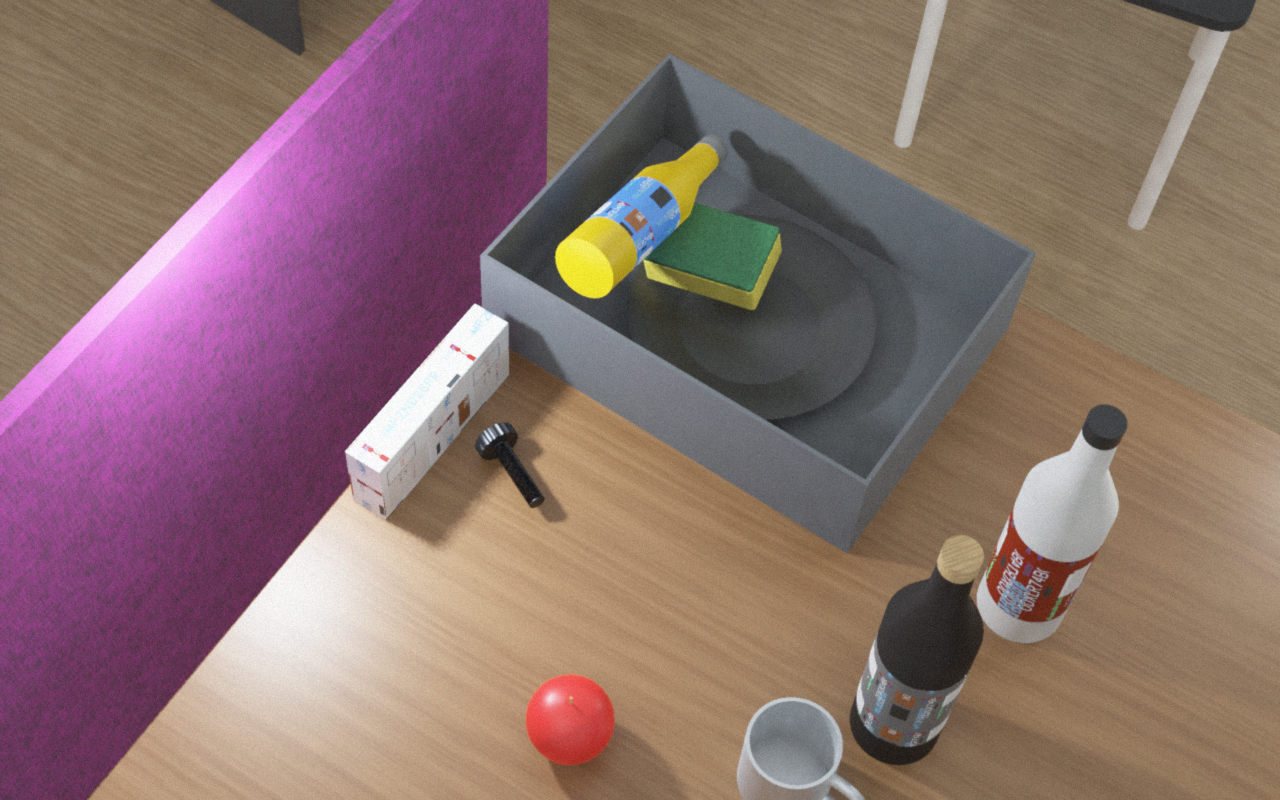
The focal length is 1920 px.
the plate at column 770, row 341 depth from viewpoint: 180 centimeters.
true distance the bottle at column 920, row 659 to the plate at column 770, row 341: 46 centimeters.
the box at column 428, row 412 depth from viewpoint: 165 centimeters.
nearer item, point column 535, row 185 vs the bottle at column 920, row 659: The bottle at column 920, row 659.
